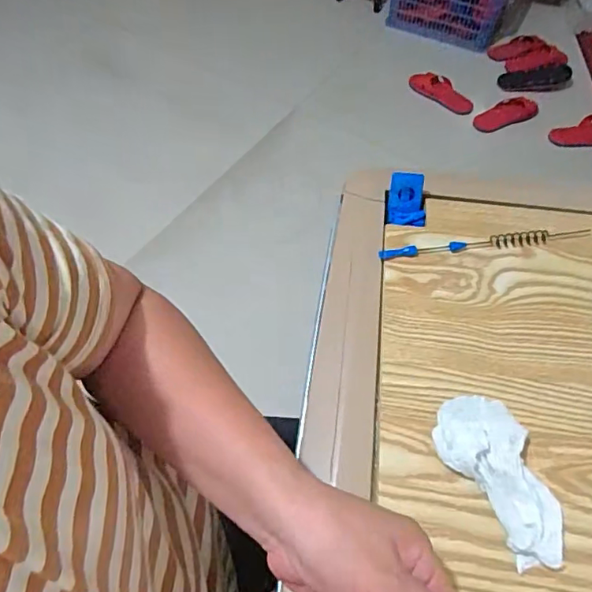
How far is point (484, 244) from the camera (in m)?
0.511
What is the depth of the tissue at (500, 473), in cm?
38.0
